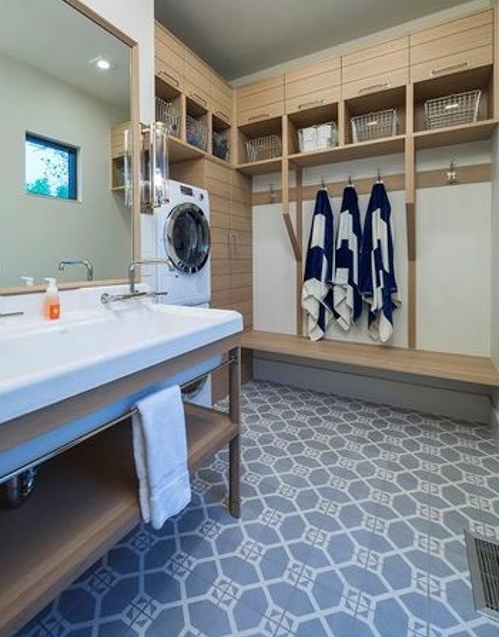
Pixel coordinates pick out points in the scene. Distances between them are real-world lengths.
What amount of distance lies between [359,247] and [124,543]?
2.42 metres

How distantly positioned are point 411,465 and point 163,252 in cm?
183

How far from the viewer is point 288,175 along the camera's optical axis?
2994 mm

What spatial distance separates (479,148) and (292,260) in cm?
157

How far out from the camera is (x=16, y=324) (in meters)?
1.22

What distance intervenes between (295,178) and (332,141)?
46cm

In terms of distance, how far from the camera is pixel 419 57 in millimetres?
2263

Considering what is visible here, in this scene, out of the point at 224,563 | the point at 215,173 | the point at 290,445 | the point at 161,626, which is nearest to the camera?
the point at 161,626

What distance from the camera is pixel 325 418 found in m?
2.71

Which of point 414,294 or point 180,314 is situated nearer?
point 180,314

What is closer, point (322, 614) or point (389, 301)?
point (322, 614)

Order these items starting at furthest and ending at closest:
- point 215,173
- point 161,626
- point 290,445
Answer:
point 215,173 > point 290,445 > point 161,626

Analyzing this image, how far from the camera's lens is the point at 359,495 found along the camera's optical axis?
186 cm

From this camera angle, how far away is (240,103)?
2.84 meters

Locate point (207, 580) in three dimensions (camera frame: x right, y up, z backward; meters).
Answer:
(-0.16, -0.90, -1.36)

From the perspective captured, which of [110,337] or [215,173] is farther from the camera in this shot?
[215,173]

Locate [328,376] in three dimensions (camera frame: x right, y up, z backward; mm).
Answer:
(655, -463, -3180)

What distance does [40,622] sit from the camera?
1.17 meters

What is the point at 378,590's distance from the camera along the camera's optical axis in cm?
137

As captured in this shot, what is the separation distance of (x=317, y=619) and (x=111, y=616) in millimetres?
645

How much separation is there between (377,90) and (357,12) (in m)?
0.62

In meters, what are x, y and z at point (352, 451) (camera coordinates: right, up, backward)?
(0.59, -0.75, -2.26)

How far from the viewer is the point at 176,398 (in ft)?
3.80
